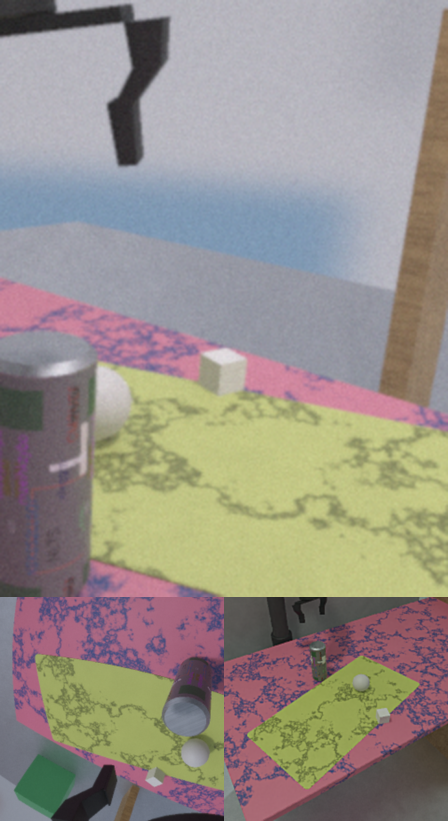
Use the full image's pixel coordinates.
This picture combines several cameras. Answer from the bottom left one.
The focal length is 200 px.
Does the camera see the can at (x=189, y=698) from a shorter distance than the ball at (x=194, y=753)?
yep
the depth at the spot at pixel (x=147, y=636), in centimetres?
Somewhere near 30.1 centimetres.
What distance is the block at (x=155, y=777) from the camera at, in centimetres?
Around 44.2 centimetres.
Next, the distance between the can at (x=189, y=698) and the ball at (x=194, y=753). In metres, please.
They're about 0.182 metres apart.
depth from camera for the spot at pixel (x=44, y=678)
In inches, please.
Somewhere near 17.4 inches.
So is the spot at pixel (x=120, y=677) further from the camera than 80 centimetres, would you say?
nope
